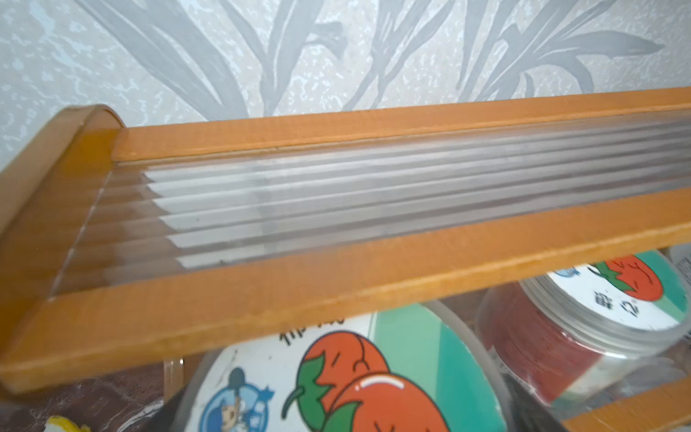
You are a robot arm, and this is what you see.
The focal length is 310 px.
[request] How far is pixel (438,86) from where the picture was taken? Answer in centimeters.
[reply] That's 44.3 centimeters.
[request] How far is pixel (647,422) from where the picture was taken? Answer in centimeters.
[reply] That's 18.6 centimeters.
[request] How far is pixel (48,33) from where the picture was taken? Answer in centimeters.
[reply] That's 29.7 centimeters.
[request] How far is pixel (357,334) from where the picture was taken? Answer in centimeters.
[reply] That's 8.7 centimeters.
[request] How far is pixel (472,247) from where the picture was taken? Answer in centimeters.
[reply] That's 9.7 centimeters.
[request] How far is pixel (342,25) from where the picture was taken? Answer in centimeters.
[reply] That's 36.1 centimeters.
